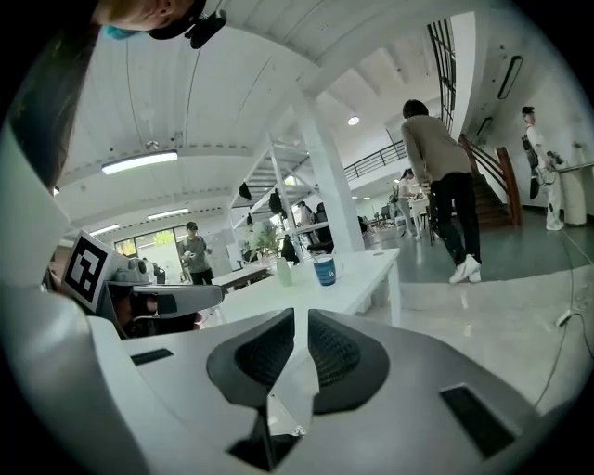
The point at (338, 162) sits 1.378m from the camera.
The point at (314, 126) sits 1.280m from the camera.
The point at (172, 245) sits 4.412m from the camera.
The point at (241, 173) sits 3.341m from the camera.
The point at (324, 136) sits 1.312m from the camera.
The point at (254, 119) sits 1.787m from the camera.
